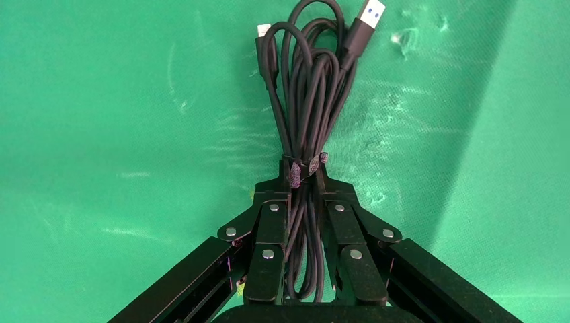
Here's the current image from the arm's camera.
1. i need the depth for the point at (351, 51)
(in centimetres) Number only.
13.8
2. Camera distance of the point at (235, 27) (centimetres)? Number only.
15.9
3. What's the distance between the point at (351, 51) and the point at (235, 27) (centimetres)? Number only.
6.6
